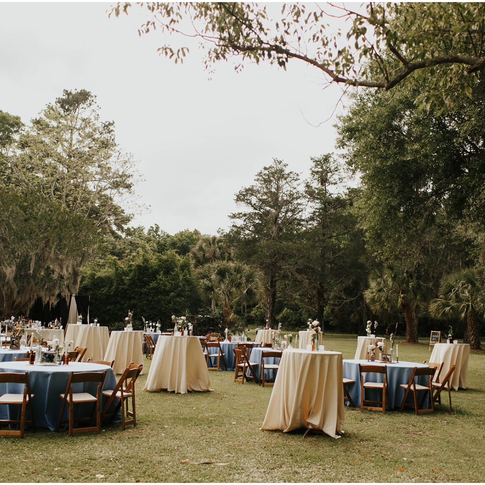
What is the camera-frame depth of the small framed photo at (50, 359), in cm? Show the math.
Opposite edges: (40, 360), (57, 360)
Real size across the view ≈ 21.5 cm
Apparent size = 57 − 40 = 17 px
Focal length ≈ 480 px
Depth = focal length × real size ÷ apparent size = 480 × 21.5 ÷ 17 = 607.1 cm
